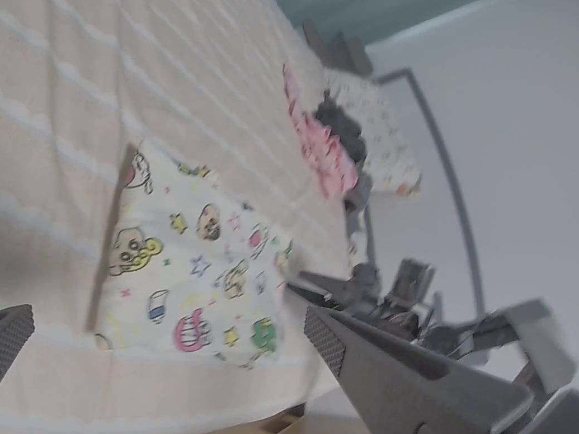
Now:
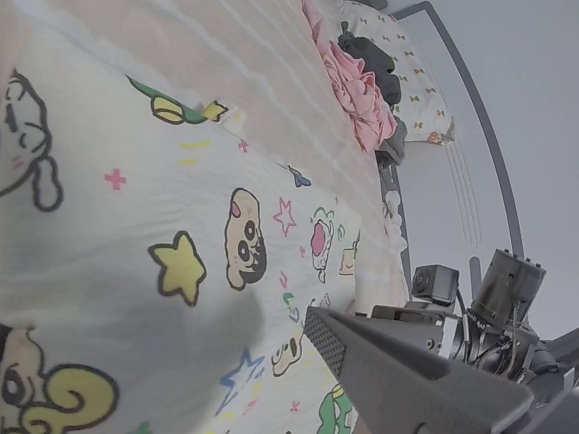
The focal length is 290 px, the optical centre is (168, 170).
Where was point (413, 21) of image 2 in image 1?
[393, 87]
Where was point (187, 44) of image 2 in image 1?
[193, 134]
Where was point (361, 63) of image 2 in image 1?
[328, 130]
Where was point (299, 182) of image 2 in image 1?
[245, 207]
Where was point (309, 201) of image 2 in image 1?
[252, 218]
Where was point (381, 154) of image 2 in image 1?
[347, 201]
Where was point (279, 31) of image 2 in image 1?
[256, 113]
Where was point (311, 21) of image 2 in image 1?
[290, 98]
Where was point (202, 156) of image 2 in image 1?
[195, 190]
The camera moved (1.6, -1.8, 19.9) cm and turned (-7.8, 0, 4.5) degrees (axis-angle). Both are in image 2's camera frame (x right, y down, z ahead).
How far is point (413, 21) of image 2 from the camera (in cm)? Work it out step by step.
Same point in image 1: (393, 87)
Lens distortion: too large to triangulate
Depth by eye ≈ 104.3 cm
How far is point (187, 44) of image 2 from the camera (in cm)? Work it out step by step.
Same point in image 1: (193, 134)
Lens distortion: too large to triangulate
Depth by eye ≈ 20.3 cm
